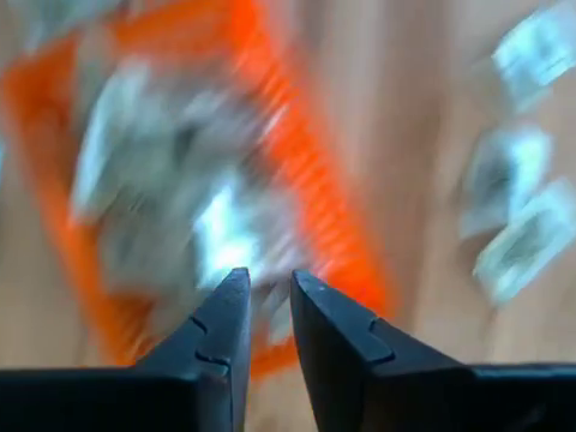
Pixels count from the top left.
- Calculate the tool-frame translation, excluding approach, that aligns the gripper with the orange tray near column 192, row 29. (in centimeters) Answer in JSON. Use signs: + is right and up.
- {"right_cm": -3.5, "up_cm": 7.7}
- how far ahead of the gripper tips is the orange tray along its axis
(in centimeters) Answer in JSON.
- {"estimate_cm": 13.3}
